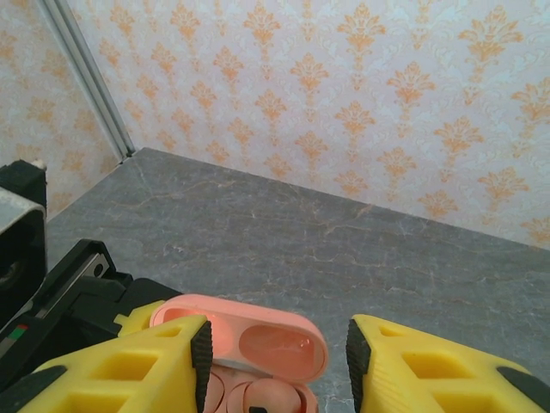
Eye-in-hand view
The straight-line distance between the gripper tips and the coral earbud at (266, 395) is 3 cm.
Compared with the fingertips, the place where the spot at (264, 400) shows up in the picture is lower.
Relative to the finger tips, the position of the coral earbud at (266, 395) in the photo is lower.
